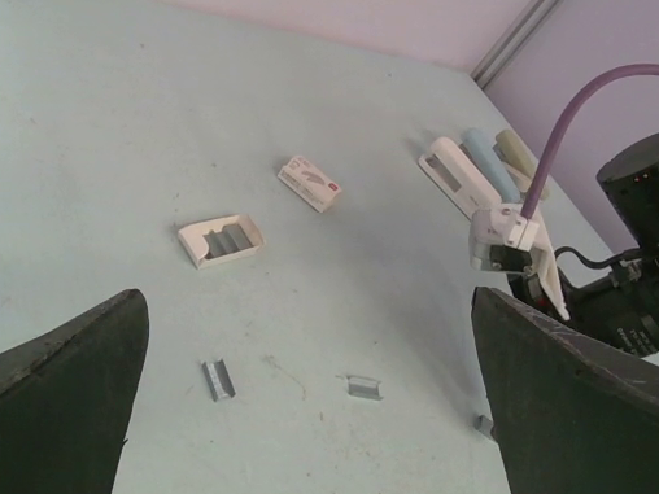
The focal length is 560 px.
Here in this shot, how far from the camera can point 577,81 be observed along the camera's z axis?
867 millimetres

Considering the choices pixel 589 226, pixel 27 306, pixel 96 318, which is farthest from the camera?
pixel 589 226

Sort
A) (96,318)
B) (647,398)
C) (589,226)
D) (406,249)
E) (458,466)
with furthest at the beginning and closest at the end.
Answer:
(589,226) → (406,249) → (458,466) → (96,318) → (647,398)

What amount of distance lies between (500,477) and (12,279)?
1.217 feet

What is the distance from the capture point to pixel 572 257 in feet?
2.364

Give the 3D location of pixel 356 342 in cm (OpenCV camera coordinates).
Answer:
(2.0, 7.5, 44.0)

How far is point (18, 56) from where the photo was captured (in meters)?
0.446

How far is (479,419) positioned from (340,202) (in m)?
0.231

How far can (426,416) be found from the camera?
43.0 centimetres

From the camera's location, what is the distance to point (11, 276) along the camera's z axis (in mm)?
330

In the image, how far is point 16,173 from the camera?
377mm

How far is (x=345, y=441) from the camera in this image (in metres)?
0.380

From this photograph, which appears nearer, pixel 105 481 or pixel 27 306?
pixel 105 481

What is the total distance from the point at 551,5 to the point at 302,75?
47.2 centimetres

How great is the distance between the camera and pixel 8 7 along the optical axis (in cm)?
47.6

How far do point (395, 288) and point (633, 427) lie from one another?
1.409ft

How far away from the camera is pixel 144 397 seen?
1.076ft

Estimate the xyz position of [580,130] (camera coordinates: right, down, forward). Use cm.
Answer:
(39.1, -18.2, 87.2)

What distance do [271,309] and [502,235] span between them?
17.7 centimetres

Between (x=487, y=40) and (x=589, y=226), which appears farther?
(x=487, y=40)

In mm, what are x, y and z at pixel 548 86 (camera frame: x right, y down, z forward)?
(353, -261, 903)

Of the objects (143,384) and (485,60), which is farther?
(485,60)

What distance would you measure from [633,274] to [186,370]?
286 mm
